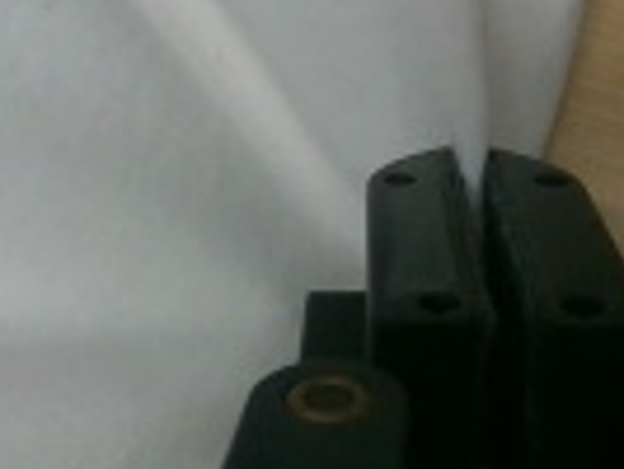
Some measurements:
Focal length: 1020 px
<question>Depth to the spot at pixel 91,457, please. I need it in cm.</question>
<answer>13.4</answer>
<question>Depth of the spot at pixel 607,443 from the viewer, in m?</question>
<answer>0.076</answer>
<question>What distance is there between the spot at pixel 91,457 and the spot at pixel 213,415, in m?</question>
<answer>0.017</answer>
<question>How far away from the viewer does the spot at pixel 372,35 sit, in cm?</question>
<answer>13.4</answer>
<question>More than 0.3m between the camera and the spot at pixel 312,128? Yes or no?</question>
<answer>No.</answer>
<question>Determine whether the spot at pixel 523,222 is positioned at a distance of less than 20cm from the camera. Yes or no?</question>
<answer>Yes.</answer>
